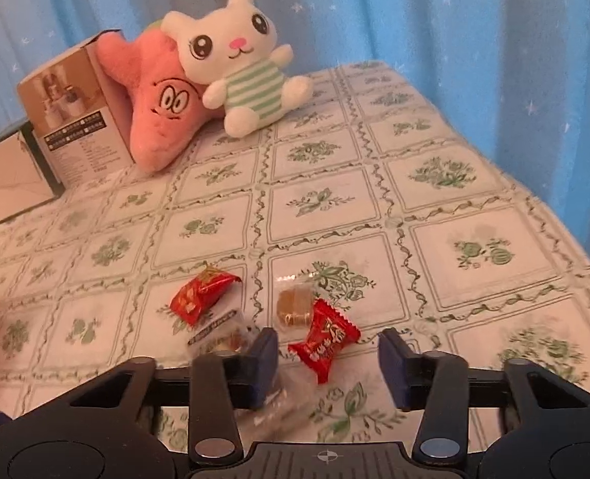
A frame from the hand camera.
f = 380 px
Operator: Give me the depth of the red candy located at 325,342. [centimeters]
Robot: The depth is 19.2 cm.
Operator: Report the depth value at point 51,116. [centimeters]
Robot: Somewhere near 43.2 cm.
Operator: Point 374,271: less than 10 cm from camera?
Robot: no
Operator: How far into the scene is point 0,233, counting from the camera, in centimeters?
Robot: Its depth is about 48.1 cm.
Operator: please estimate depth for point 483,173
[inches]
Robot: Approximately 10.9 in.
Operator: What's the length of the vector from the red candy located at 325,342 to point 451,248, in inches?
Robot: Just about 4.2 in.
